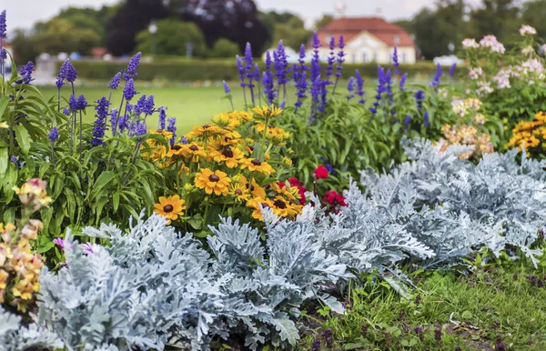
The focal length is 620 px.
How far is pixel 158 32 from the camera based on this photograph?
42.4m

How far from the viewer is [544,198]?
420cm

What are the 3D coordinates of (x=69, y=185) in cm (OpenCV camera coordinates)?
(-103, 5, 311)

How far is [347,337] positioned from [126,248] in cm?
108

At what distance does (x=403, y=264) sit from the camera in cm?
365

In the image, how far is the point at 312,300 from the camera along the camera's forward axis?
10.4 feet

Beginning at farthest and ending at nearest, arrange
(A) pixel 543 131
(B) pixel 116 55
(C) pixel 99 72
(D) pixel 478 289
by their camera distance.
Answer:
(B) pixel 116 55 > (C) pixel 99 72 > (A) pixel 543 131 > (D) pixel 478 289

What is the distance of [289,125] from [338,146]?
1.50 feet

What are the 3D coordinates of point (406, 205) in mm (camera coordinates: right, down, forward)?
(780, 173, 3605)

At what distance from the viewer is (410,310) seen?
3.10 metres

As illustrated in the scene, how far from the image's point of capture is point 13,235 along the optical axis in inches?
95.8

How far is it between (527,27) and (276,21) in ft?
214

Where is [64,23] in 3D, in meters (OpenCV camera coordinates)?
(-17.54, -12.80, 51.75)

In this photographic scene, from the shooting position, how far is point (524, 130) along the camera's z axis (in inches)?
232

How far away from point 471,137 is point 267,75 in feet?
6.32

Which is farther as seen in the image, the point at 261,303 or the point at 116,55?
the point at 116,55

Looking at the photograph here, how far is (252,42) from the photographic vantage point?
4738 cm

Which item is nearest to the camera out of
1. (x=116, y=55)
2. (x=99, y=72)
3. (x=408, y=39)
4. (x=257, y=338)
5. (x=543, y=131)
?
(x=257, y=338)

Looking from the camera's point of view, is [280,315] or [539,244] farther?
[539,244]

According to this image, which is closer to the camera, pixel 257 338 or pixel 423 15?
pixel 257 338

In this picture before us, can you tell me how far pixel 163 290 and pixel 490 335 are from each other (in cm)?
159

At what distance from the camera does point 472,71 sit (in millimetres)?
6223

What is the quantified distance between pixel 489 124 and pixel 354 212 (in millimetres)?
3095
